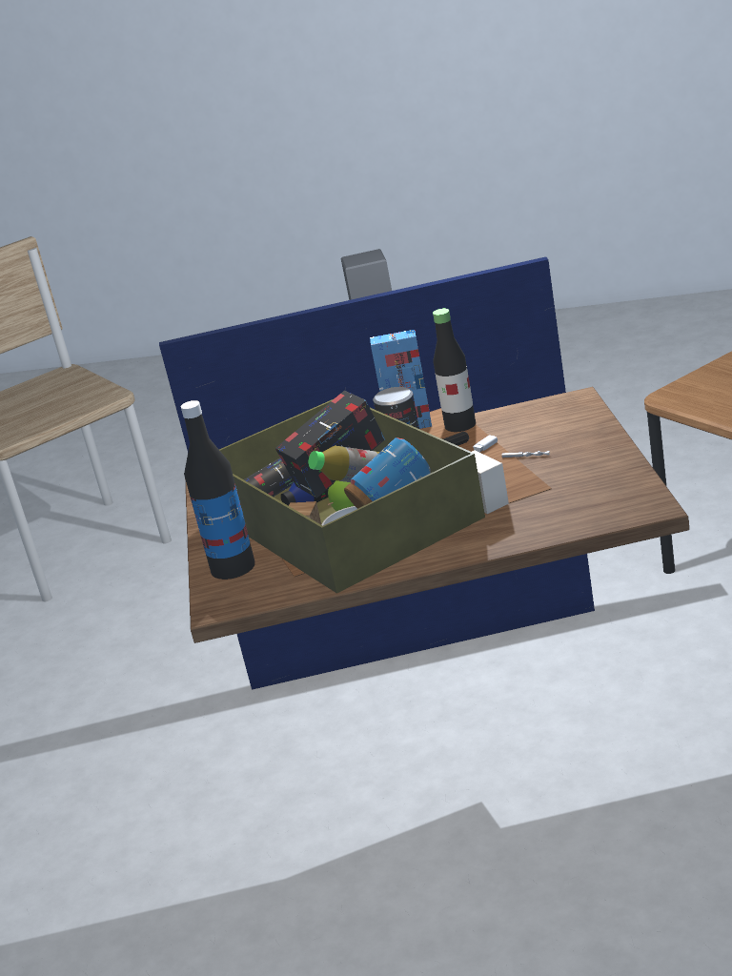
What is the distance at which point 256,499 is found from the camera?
2.365 meters

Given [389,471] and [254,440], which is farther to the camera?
[254,440]

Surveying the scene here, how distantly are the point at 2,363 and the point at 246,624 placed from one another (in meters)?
3.624

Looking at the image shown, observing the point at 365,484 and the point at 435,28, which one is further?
the point at 435,28

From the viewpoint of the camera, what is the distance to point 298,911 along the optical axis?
2.654 meters

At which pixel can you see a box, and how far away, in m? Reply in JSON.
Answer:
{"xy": [401, 369], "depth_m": 2.669}

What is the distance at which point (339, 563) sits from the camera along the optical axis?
222.8cm

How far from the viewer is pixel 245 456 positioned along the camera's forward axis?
8.356 feet

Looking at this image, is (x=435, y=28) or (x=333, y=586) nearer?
(x=333, y=586)

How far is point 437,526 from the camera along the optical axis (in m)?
2.318

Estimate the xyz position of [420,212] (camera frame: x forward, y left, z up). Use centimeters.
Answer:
(502.0, -19.3, 97.1)

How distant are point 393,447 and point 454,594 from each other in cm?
102.0

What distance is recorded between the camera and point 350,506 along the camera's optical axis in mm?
2414

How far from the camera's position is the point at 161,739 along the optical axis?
3.222 meters

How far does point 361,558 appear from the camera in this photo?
88.57 inches

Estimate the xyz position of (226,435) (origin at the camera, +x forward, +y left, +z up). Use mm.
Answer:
(3043, 298, 113)

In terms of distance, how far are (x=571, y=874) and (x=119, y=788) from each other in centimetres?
102.8

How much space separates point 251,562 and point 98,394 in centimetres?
169.0
